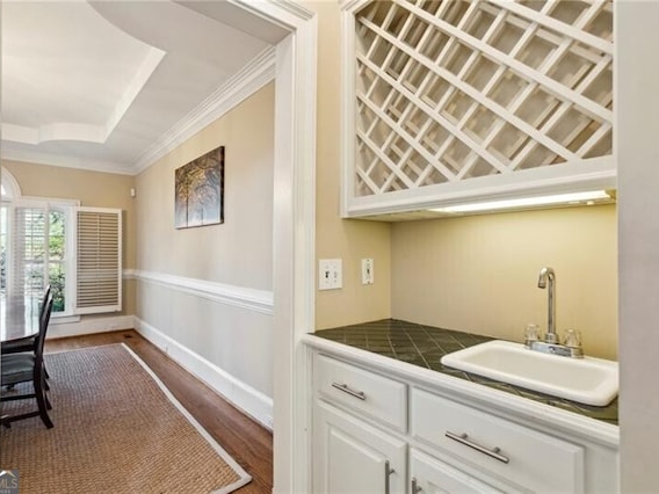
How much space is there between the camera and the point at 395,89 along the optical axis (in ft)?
4.79

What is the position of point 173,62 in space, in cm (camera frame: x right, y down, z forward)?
(-104, -124, 241)

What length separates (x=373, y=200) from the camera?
1.50 metres

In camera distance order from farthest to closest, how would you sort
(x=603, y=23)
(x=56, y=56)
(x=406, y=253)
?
(x=56, y=56)
(x=406, y=253)
(x=603, y=23)

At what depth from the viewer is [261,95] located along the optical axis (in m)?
2.54

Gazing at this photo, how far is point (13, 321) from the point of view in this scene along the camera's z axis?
7.93ft

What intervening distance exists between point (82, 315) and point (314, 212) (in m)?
4.85

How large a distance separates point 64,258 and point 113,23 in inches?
155

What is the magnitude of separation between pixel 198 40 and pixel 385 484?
2405mm

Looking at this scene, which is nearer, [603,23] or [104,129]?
[603,23]

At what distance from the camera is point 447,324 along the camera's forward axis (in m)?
1.63

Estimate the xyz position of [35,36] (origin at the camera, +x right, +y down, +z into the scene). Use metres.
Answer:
(-1.90, -1.36, 2.30)

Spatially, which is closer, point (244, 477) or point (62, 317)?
point (244, 477)

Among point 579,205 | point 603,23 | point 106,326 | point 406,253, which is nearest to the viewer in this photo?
point 603,23

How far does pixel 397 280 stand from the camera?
1.81m

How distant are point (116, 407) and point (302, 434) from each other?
6.32 ft

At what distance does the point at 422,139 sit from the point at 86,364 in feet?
12.8

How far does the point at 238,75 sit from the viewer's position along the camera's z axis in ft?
8.67

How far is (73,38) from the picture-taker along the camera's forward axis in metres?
2.34

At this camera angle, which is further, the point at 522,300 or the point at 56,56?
the point at 56,56

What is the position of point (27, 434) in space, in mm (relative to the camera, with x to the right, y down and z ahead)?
(-1919, 1189, 2262)

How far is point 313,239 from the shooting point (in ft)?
4.92

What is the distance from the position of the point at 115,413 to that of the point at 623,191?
10.0 feet
